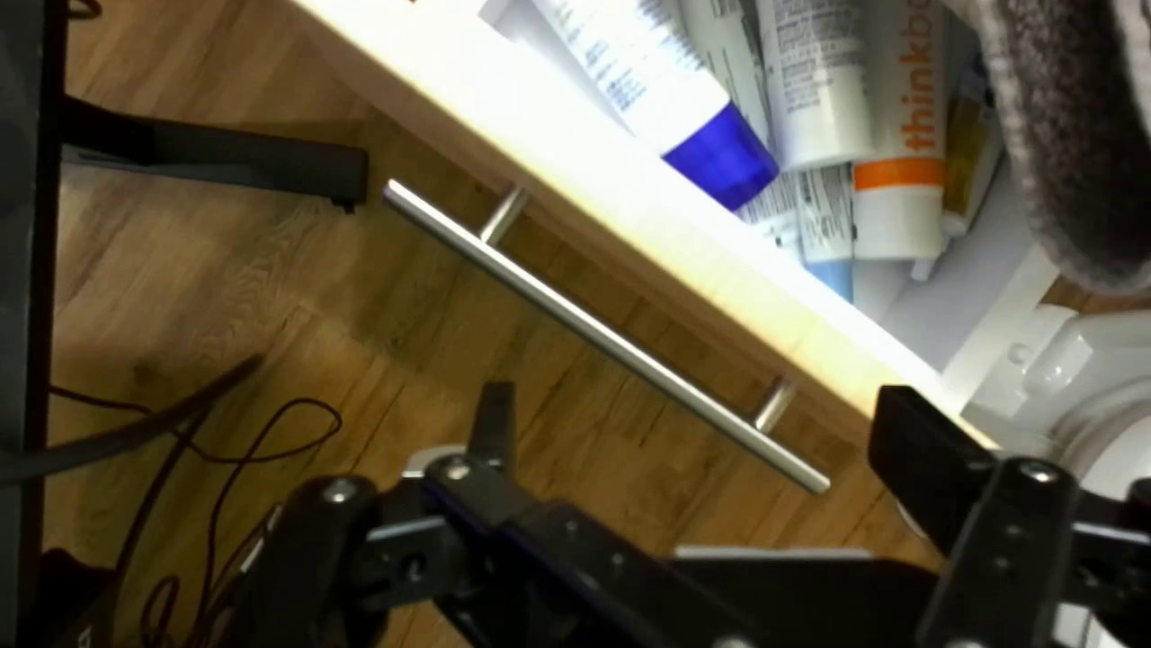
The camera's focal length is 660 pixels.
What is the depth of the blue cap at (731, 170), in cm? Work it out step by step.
Actual size: about 3.5 cm
Edges: (697, 129), (753, 197)
Size in the image = sqrt((753 - 697)^2 + (197 - 129)^2) = 88 px
Distance = focal length * actual size / size in the image = 660 * 3.5 / 88 = 26.2 cm
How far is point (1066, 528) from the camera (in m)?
0.10
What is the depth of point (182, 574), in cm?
93.8
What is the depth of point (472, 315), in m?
0.96
